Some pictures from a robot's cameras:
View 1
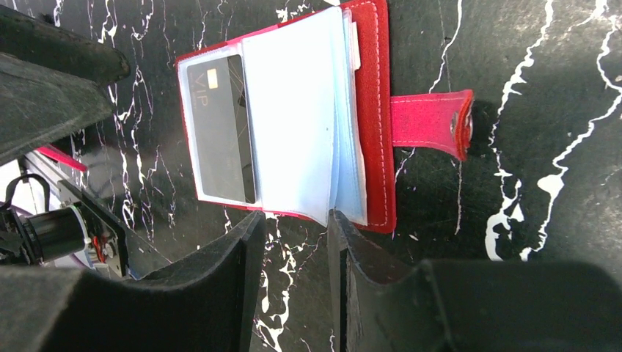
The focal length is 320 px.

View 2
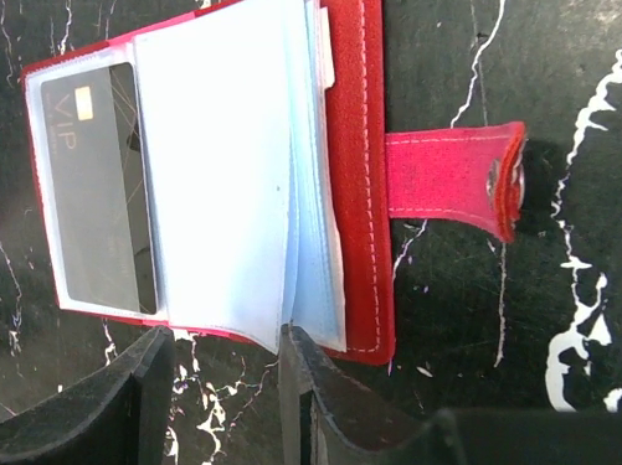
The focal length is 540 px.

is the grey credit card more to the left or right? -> Left
